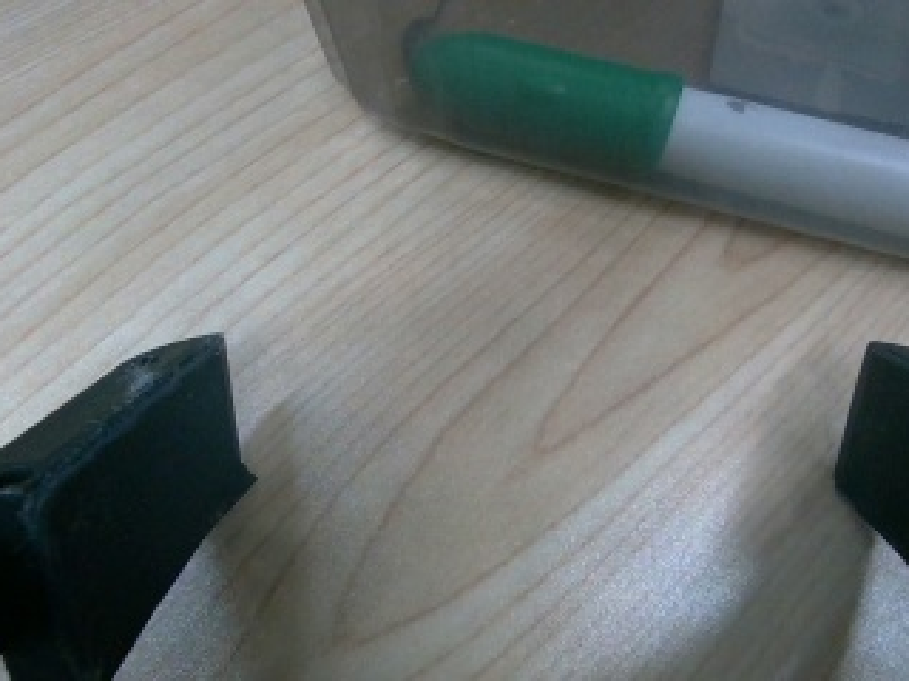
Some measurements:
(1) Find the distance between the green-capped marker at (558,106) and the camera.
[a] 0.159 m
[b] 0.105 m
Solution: b
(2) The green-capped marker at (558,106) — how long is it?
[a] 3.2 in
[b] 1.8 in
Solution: b
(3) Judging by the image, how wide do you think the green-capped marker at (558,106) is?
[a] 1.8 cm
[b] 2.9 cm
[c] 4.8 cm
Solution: a
